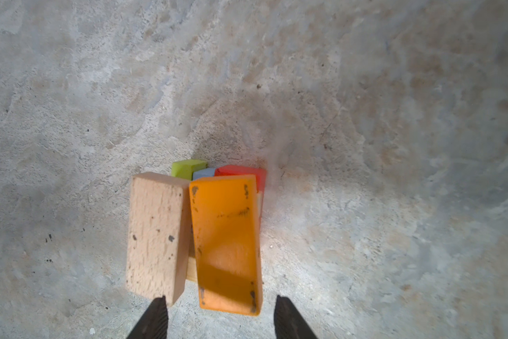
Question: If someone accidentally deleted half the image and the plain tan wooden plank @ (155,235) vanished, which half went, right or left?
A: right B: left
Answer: B: left

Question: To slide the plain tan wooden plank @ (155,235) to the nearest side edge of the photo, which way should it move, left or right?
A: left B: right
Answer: A: left

